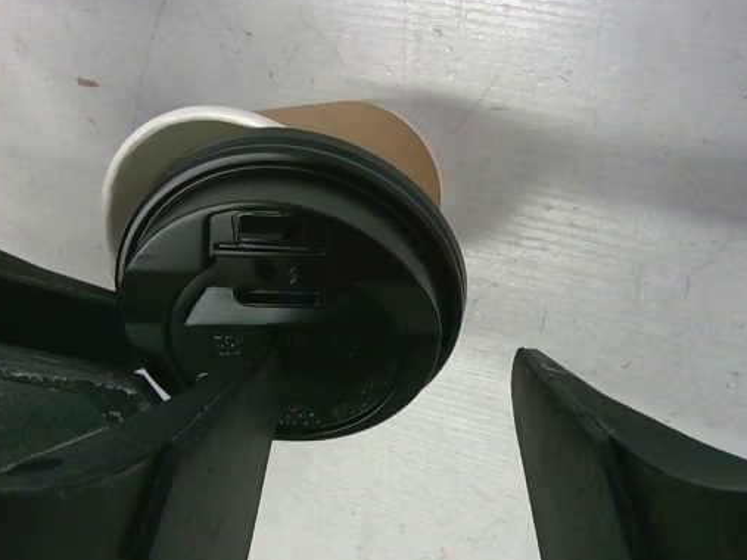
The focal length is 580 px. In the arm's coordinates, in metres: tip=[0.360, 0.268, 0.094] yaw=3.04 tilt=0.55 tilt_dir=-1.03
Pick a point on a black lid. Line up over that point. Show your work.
Black lid: pixel (282, 239)
Where the gripper would land: (393, 358)
Offset right in the picture ≈ -0.019 m
Offset up in the picture ≈ 0.036 m
Picture right, in the arm's axes = (cos(yaw), sin(yaw)) = (cos(3.04), sin(3.04)) = (-0.995, 0.101)
Picture up, in the arm's axes = (-sin(yaw), cos(yaw)) = (-0.101, -0.995)
Move = offset right · picture right + offset up · picture up = -0.019 · (-0.995, 0.101) + 0.036 · (-0.101, -0.995) = (0.015, -0.038) m
Target = tip + move = (0.360, 0.268) + (0.015, -0.038) = (0.375, 0.230) m
Distance to move = √(0.015² + (-0.038)²) = 0.041 m
Lined up before moving (within 0.02 m)? 0.041 ≥ 0.02, so no
